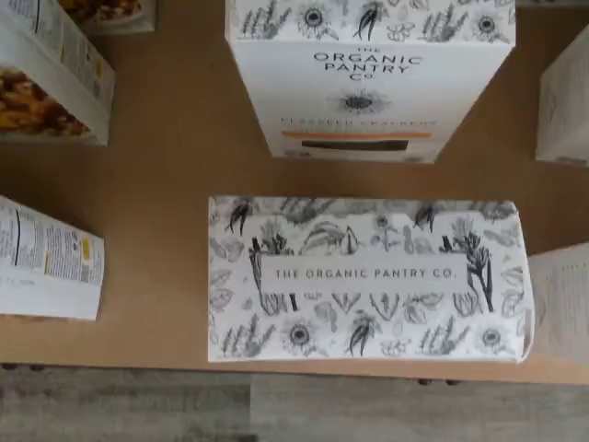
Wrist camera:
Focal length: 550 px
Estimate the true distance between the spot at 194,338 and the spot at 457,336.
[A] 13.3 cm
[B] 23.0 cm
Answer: B
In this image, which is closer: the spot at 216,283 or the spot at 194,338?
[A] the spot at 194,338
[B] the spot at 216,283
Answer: B
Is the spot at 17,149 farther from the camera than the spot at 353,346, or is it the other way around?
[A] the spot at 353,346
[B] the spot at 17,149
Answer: B
